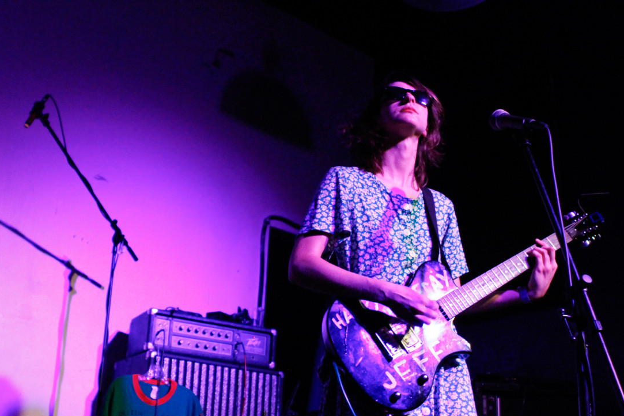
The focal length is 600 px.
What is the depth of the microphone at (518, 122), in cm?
201.0
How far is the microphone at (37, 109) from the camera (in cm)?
328.7
